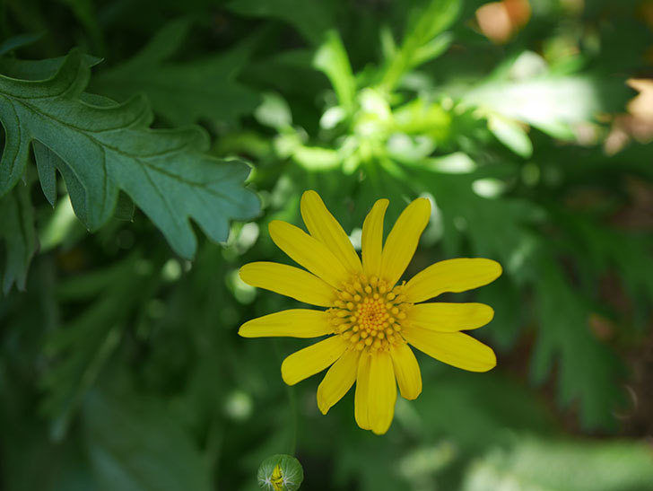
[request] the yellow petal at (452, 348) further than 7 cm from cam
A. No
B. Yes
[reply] B. Yes
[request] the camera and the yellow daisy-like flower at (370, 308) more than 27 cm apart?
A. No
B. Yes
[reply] A. No
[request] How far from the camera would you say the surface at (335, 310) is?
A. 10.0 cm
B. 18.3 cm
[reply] B. 18.3 cm
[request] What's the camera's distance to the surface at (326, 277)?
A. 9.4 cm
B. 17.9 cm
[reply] B. 17.9 cm
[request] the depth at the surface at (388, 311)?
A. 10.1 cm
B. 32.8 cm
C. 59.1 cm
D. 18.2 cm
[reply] D. 18.2 cm
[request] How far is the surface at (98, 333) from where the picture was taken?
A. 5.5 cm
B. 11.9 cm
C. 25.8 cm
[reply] C. 25.8 cm
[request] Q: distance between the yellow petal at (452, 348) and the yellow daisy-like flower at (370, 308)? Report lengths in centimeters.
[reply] 2.0 cm
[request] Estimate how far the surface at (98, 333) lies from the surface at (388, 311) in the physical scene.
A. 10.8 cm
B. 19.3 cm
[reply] A. 10.8 cm
